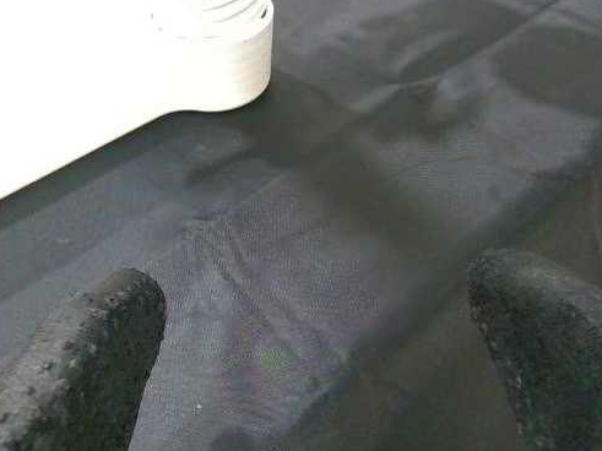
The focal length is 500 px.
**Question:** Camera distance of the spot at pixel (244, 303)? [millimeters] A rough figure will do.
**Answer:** 215

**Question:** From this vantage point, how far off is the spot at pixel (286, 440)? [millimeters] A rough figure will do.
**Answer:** 184

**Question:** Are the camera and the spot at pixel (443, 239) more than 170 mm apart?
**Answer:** yes

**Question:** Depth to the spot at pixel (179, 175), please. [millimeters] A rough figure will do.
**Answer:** 255

